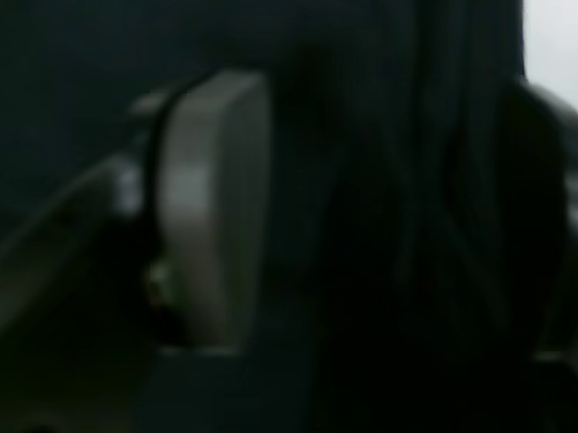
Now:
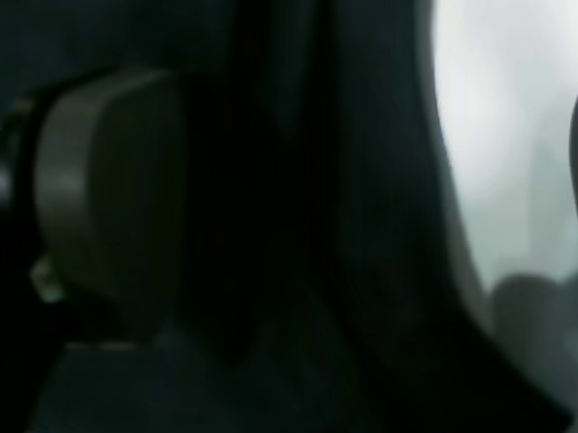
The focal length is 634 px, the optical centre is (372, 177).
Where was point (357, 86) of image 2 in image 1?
[500, 75]
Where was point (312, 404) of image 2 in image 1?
[476, 310]
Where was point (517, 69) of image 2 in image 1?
out of view
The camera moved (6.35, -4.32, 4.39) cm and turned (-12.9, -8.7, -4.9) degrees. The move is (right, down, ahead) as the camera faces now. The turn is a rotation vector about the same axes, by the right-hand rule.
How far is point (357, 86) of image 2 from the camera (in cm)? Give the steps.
Same point in image 1: (500, 75)
Lens distortion: small
With the camera's turn undone = (500, 75) rotated by (12.9, 8.7, 4.9) degrees = (632, -71)
Parallax in x = 632 − 357 = 275 px
Pixels from centre = 632 − 372 = 260 px
Depth = (focal length × move right − pixels from centre × move ahead) / parallax = (634 × 6.35 − 260 × 4.39) / 275 = (4025.9 − 1141.4) / 275 = 2884.5 / 275 = 10.5 cm
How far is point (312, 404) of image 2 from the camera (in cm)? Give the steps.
Same point in image 1: (476, 310)
Lens distortion: small
With the camera's turn undone = (476, 310) rotated by (12.9, 8.7, 4.9) degrees = (569, 180)
Parallax in x = 569 − 312 = 257 px
Pixels from centre = 569 − 372 = 197 px
Depth = (focal length × move right − pixels from centre × move ahead) / parallax = (634 × 6.35 − 197 × 4.39) / 257 = (4025.9 − 864.83) / 257 = 3161.07 / 257 = 12.3 cm
